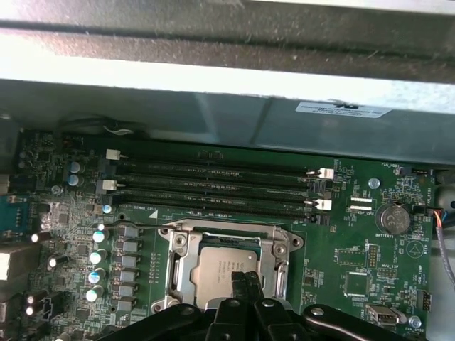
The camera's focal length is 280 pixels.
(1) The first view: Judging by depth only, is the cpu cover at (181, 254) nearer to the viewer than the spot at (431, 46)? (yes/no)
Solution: no
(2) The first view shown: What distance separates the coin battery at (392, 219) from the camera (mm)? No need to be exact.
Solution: roughly 192 mm
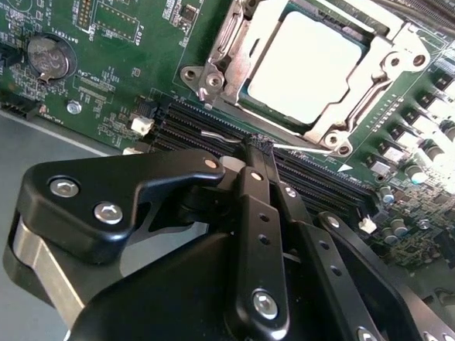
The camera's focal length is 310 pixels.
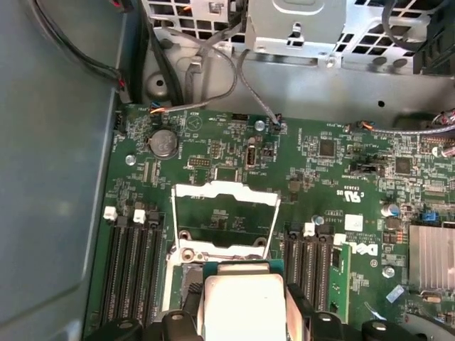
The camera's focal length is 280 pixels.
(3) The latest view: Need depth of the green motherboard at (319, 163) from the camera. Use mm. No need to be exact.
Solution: roughly 210 mm
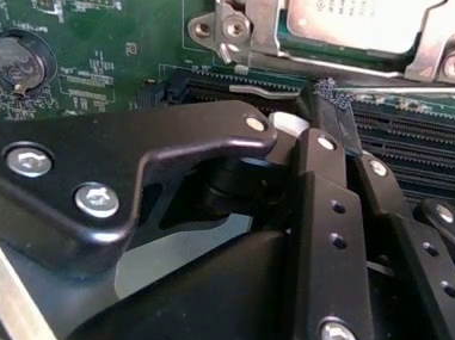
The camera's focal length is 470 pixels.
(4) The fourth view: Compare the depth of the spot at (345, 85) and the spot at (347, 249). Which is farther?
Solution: the spot at (345, 85)
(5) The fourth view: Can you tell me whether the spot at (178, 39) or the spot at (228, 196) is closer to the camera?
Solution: the spot at (228, 196)
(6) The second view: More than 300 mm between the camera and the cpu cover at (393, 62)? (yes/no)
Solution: no
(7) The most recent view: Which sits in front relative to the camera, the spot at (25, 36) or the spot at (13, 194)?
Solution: the spot at (13, 194)
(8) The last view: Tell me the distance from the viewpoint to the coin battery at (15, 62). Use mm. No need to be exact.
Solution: roughly 174 mm
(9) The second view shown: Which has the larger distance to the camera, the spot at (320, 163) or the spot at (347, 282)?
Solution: the spot at (320, 163)
